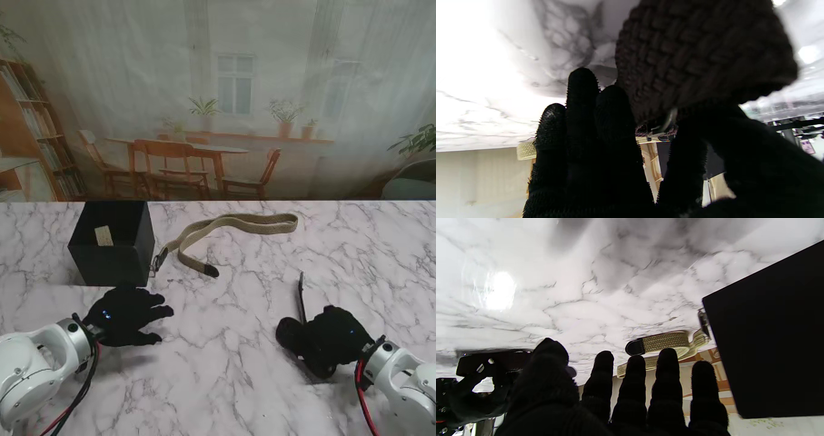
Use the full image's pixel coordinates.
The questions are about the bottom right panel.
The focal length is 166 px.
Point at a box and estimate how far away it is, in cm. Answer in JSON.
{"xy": [769, 333], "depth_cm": 16.3}
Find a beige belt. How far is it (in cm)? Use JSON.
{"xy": [663, 342], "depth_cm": 31.7}
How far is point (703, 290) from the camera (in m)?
0.20
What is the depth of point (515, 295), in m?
0.17
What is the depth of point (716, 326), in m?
0.20
